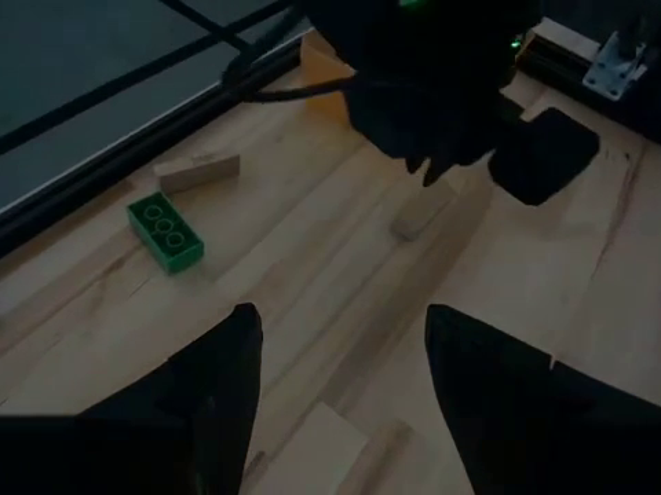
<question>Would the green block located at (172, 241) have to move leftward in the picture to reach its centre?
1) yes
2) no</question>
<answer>2</answer>
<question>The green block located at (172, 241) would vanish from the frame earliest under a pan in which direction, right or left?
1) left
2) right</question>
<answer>2</answer>
